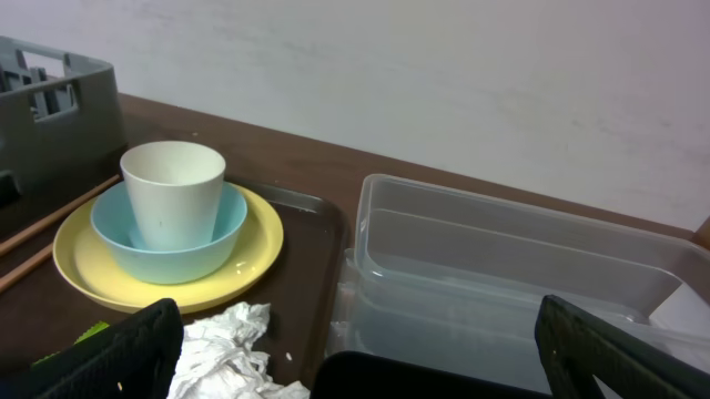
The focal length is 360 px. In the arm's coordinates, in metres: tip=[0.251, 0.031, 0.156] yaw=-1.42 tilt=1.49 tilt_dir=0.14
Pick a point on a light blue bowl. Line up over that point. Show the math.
Light blue bowl: pixel (156, 266)
Where the gripper would land: below the image
Gap right in the image ≈ -0.130 m
Gap up in the image ≈ 0.146 m
Image right, in the arm's axes = (cos(yaw), sin(yaw)) = (cos(-1.42), sin(-1.42)) = (0.150, -0.989)
Image up, in the arm's axes = (-sin(yaw), cos(yaw)) = (0.989, 0.150)
Move = gap right · image right + gap up · image up = -0.130 · (0.150, -0.989) + 0.146 · (0.989, 0.150) = (0.125, 0.150) m
Goal = tip + move = (0.251, 0.031) + (0.125, 0.150) = (0.376, 0.181) m
Distance to move = √(0.125² + 0.150²) = 0.195 m
Already lined up (within 0.02 m)? 0.195 ≥ 0.02, so no
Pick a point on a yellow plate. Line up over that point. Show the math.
Yellow plate: pixel (90, 270)
Where the gripper would land: below the image
Gap right in the image ≈ -0.186 m
Gap up in the image ≈ 0.153 m
Image right, in the arm's axes = (cos(yaw), sin(yaw)) = (cos(-1.42), sin(-1.42)) = (0.150, -0.989)
Image up, in the arm's axes = (-sin(yaw), cos(yaw)) = (0.989, 0.150)
Move = gap right · image right + gap up · image up = -0.186 · (0.150, -0.989) + 0.153 · (0.989, 0.150) = (0.123, 0.207) m
Goal = tip + move = (0.251, 0.031) + (0.123, 0.207) = (0.374, 0.238) m
Distance to move = √(0.123² + 0.207²) = 0.241 m
Already lined up (within 0.02 m)? 0.241 ≥ 0.02, so no
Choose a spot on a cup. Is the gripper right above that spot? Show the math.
Cup: pixel (173, 170)
Where the gripper would land: below the image
Gap right in the image ≈ -0.140 m
Gap up in the image ≈ 0.208 m
Image right, in the arm's axes = (cos(yaw), sin(yaw)) = (cos(-1.42), sin(-1.42)) = (0.150, -0.989)
Image up, in the arm's axes = (-sin(yaw), cos(yaw)) = (0.989, 0.150)
Move = gap right · image right + gap up · image up = -0.140 · (0.150, -0.989) + 0.208 · (0.989, 0.150) = (0.185, 0.170) m
Goal = tip + move = (0.251, 0.031) + (0.185, 0.170) = (0.436, 0.201) m
Distance to move = √(0.185² + 0.170²) = 0.251 m
Lined up (within 0.02 m)? 0.251 ≥ 0.02, so no
